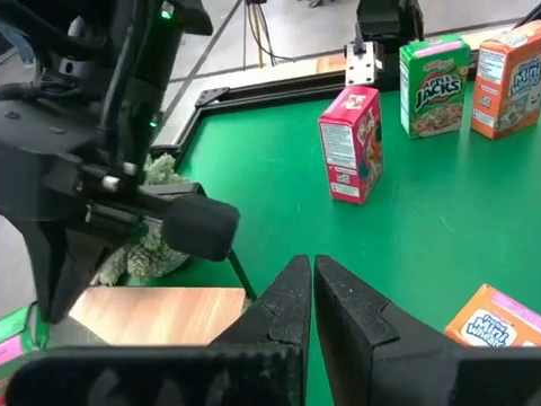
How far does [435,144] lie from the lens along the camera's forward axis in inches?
19.42

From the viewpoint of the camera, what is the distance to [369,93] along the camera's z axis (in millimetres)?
401

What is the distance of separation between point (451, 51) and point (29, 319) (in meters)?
0.490

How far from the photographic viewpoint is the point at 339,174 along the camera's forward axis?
1.415ft

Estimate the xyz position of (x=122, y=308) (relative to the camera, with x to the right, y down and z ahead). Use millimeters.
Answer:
(-151, 107, 372)

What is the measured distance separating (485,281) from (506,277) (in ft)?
0.063

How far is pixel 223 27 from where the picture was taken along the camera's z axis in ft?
12.159

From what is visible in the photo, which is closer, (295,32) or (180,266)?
(180,266)

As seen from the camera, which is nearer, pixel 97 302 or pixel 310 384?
pixel 310 384

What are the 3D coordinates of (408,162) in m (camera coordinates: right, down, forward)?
(0.184, -0.053, 0.482)

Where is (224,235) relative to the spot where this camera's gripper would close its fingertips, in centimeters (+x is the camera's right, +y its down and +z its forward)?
(-3.7, -0.2, 9.2)

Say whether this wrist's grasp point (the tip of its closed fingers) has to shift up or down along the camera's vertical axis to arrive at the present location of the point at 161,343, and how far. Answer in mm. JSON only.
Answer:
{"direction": "down", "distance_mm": 108}

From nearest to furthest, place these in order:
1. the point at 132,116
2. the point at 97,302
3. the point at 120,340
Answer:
the point at 132,116
the point at 120,340
the point at 97,302

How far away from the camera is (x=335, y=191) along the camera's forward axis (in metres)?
0.456

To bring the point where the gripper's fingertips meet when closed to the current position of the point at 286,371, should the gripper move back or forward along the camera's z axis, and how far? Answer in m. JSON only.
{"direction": "back", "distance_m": 0.074}

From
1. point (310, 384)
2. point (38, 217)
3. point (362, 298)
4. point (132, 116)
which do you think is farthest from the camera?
point (310, 384)

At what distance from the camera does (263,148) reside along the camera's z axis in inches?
23.26

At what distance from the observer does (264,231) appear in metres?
0.460

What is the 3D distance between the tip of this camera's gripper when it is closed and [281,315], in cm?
4.2

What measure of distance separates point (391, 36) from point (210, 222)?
50.8 centimetres

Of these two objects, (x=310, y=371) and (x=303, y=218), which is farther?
(x=303, y=218)

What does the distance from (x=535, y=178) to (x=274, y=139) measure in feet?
1.190

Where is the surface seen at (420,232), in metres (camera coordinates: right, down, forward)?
(0.166, 0.033, 0.398)

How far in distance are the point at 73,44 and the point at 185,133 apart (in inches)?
19.17

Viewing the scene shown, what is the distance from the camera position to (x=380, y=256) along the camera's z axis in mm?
391

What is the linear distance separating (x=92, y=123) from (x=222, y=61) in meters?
3.211

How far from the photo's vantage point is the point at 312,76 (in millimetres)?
697
